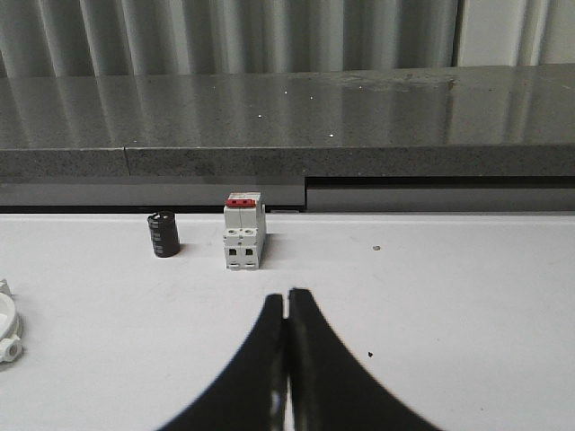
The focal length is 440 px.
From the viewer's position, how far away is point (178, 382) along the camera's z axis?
34.5 cm

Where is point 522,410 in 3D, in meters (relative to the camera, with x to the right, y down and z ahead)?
(0.165, 0.143, 0.310)

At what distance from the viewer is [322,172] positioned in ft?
1.82

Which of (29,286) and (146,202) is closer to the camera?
(29,286)

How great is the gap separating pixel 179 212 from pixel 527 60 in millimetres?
892

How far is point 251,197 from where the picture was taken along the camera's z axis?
48.9 cm

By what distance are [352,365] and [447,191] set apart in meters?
0.54

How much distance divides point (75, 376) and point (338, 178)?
39.0cm

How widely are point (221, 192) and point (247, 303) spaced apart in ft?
0.69

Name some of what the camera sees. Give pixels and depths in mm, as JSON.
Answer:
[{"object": "black cylinder", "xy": [164, 233], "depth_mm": 498}, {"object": "switch block", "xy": [244, 232], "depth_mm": 469}]

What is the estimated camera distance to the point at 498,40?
101.8 cm

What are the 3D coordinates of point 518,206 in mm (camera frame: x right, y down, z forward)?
(304, 1, 579)

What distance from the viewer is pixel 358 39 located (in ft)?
3.36

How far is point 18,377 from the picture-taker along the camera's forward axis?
1.165ft

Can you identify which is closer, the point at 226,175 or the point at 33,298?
the point at 33,298

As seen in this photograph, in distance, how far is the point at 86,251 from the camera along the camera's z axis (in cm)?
52.6

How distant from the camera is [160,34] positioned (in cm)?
106.6

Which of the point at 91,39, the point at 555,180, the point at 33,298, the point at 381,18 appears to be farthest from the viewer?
the point at 91,39
